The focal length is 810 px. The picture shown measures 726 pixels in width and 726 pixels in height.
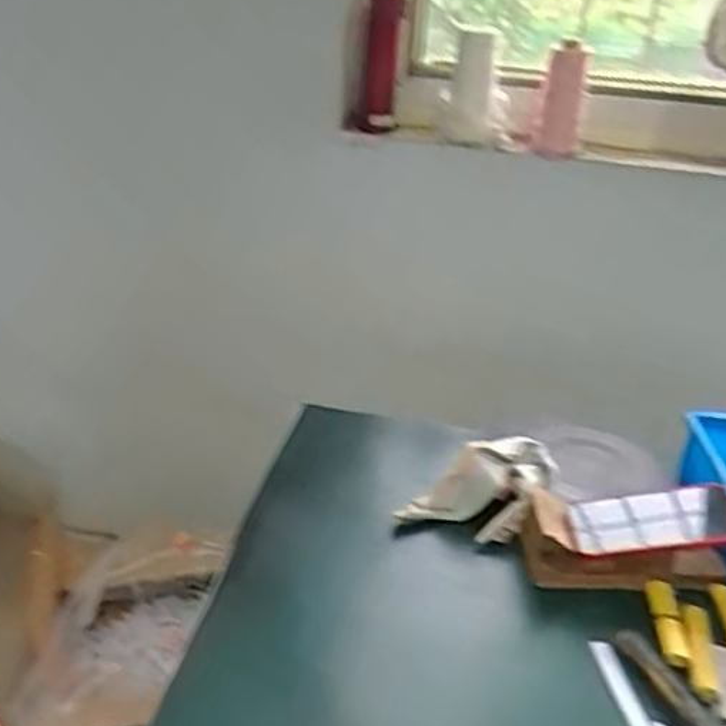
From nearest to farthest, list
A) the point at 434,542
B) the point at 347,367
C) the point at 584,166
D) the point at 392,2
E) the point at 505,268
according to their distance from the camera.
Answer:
the point at 434,542
the point at 392,2
the point at 584,166
the point at 505,268
the point at 347,367

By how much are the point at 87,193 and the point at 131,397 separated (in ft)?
1.798

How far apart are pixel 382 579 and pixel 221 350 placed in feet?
4.445

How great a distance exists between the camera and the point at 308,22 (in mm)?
1300

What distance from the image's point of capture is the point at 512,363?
1.718 m

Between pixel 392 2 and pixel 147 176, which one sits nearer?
pixel 392 2

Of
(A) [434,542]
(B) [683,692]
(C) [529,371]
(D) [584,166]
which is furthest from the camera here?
(C) [529,371]

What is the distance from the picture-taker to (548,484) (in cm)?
88.3

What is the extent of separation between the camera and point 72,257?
2.120 meters

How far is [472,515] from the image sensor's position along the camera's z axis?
905 millimetres

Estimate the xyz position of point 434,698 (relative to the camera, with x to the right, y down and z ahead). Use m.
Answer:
(0.061, 0.289, 0.706)

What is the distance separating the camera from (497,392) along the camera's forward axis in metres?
1.764

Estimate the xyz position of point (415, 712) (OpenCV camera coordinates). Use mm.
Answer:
(45, 297, 694)

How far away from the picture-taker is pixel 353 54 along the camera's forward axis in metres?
1.224

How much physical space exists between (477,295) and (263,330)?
0.627 m

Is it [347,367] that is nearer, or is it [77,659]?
[77,659]

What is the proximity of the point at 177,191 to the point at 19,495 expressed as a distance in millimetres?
793

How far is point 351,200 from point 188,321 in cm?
64.0

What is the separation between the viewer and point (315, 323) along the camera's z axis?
1941 mm

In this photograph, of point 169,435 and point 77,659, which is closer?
point 77,659

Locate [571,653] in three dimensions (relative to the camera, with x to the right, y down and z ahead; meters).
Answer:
(0.193, 0.270, 0.759)

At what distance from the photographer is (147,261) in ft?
6.828

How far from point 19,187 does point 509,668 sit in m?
1.872
